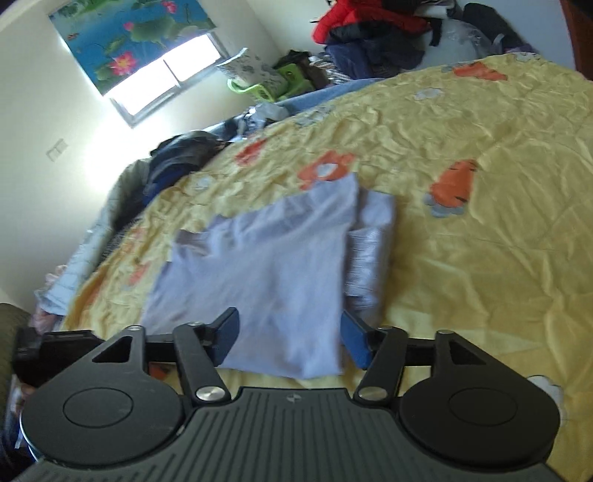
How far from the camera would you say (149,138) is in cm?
191.6

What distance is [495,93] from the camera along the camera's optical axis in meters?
0.322

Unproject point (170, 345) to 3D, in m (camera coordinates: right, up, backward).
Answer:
(-0.041, -0.032, -0.082)

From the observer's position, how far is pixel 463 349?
7.2 cm

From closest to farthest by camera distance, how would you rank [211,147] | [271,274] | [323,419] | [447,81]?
[323,419] → [271,274] → [447,81] → [211,147]

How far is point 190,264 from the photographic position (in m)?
0.400

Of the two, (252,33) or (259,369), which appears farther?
(252,33)

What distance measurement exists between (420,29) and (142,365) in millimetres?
1741

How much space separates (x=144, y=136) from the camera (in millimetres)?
1886

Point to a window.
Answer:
[163, 77]

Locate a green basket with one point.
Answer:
(258, 89)

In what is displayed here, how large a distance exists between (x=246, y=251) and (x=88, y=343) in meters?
0.239

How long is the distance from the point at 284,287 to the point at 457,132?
30.8cm

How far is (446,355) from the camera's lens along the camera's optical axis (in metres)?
0.067

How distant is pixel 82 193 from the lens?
1.667m

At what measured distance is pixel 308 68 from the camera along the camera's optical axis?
2.169 m

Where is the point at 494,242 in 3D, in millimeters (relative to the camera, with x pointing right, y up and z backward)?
(168, 5, -187)

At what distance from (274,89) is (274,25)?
1009 millimetres

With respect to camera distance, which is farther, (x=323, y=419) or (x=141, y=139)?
(x=141, y=139)
